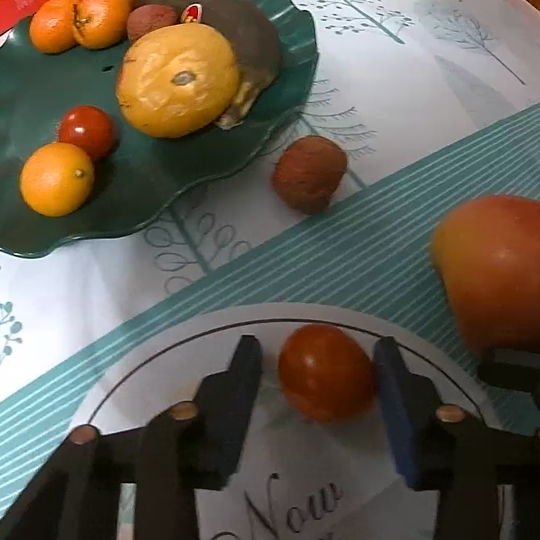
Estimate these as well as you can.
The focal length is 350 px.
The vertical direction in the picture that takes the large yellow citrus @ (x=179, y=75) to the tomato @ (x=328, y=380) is down.
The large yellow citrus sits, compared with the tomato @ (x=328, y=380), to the left in the photo.
